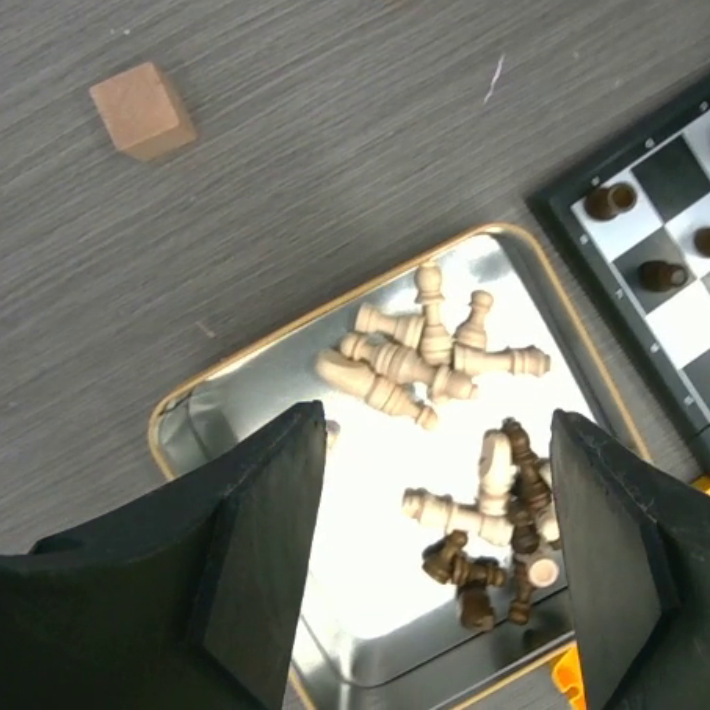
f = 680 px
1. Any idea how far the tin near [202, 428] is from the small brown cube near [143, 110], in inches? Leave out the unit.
5.9
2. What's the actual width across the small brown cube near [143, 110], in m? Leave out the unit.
0.034
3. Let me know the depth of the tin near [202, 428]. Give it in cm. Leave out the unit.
33.2
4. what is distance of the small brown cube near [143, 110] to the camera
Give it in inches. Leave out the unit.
11.6
